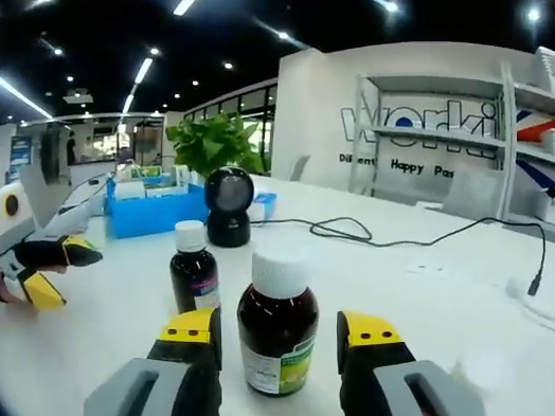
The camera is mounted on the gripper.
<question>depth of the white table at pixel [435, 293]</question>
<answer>0.24 m</answer>
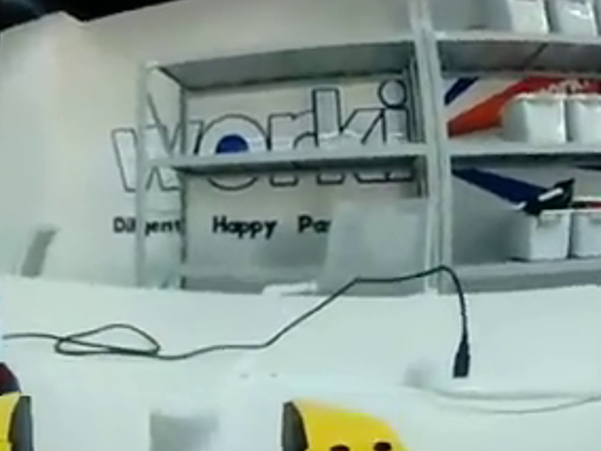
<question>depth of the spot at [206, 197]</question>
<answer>2.77 m</answer>
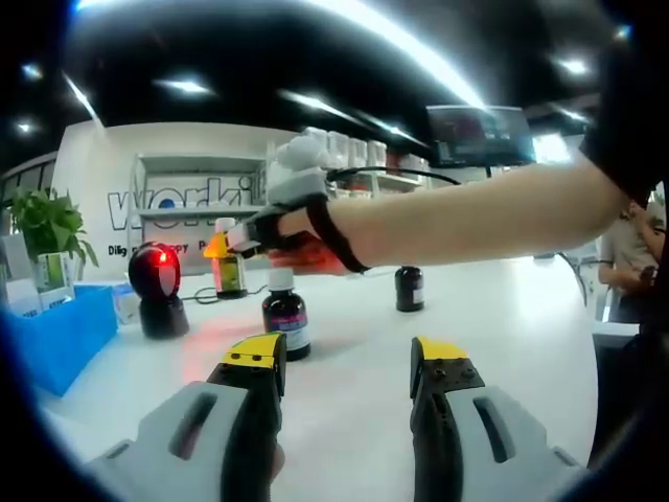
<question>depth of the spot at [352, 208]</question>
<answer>0.19 m</answer>
